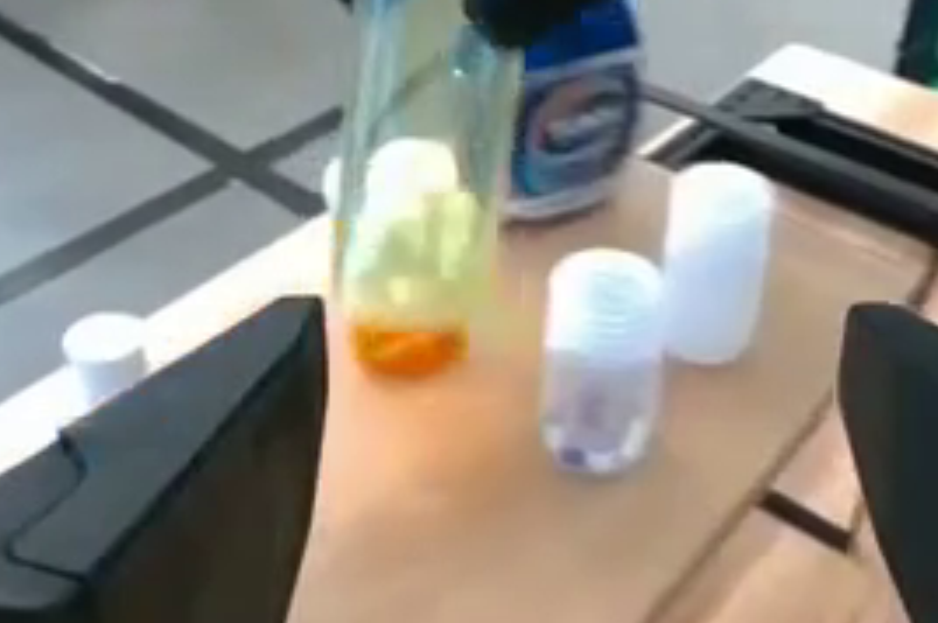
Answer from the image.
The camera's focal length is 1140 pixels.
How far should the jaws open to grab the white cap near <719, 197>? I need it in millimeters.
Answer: Width-wise, the white cap near <719, 197> comes in at 31 millimeters.
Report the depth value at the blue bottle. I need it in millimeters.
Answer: The picture puts the blue bottle at a depth of 420 millimeters.
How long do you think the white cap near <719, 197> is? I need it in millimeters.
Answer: A ruler laid along the white cap near <719, 197> would read about 65 millimeters.
